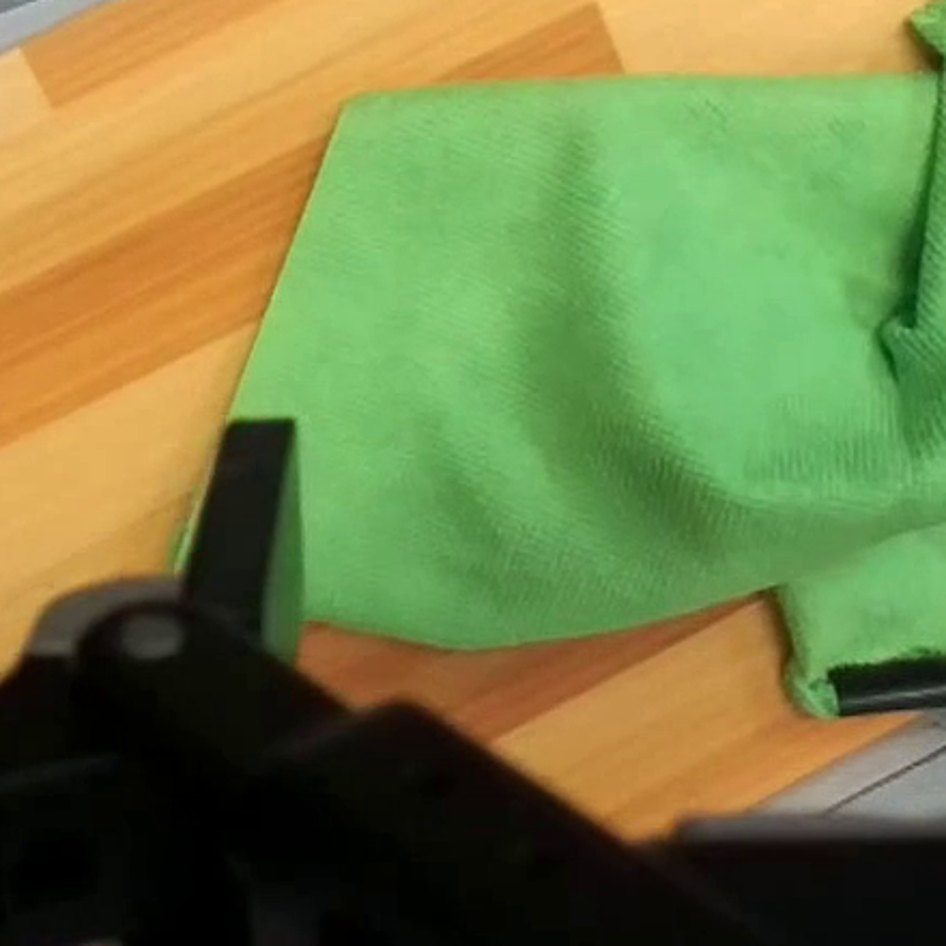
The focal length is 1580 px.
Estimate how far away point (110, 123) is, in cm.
34.5
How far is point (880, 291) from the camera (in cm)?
36.0
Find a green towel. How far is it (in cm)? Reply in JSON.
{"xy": [719, 340], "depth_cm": 34.6}
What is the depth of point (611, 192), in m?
0.345
